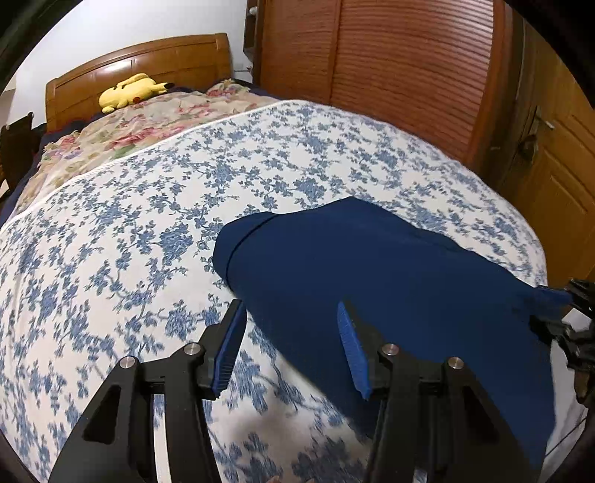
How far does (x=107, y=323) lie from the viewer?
0.595 ft

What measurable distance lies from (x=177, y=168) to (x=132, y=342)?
36.8 centimetres

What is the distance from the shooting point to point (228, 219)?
31.7cm

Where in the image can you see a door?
[558,167]

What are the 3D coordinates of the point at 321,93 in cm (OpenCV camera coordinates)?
(14.9, -76.9, 92.3)

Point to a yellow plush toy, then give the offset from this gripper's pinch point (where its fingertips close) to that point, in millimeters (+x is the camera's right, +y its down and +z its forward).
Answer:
(130, 89), offset (-1026, -1072, 785)

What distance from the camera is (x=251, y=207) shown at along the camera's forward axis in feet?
1.114

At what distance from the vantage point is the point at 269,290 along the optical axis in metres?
0.172

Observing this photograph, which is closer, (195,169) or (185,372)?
(185,372)

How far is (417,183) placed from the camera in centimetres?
40.9

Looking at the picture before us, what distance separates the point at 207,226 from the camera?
304 mm

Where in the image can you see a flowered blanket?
[141, 126]

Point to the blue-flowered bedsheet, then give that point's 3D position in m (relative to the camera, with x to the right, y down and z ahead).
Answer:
(130, 241), at (-0.229, -0.014, 0.271)

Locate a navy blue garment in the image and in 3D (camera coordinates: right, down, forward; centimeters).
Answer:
(372, 275), at (5.7, 1.6, 15.3)

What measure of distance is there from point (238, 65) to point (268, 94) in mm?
900

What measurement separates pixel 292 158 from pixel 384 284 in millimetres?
378

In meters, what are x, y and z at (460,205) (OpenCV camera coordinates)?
(0.339, -0.092, 0.361)

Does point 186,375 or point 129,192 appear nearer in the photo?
point 186,375

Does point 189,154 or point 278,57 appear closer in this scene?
point 189,154

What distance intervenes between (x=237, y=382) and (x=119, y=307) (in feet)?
0.515

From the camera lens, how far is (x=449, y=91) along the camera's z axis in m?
0.471

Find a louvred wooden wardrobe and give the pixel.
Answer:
(390, 74)

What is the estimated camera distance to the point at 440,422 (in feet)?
0.148
